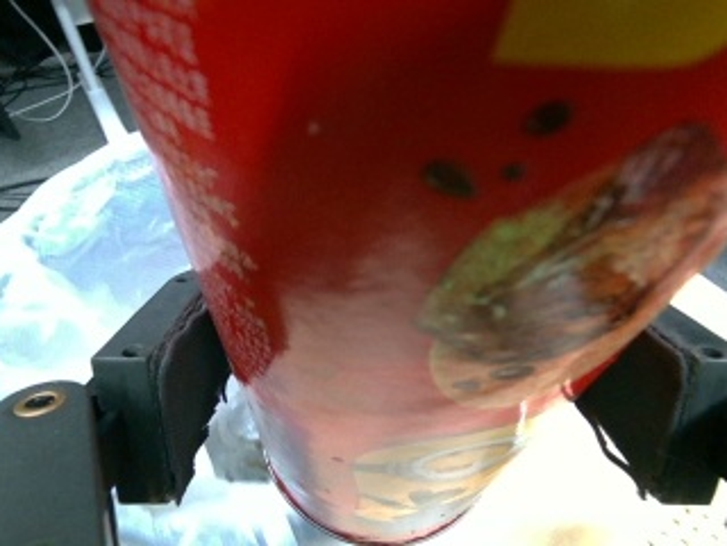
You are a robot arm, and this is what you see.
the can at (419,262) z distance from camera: 4.3cm
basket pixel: can't see any basket
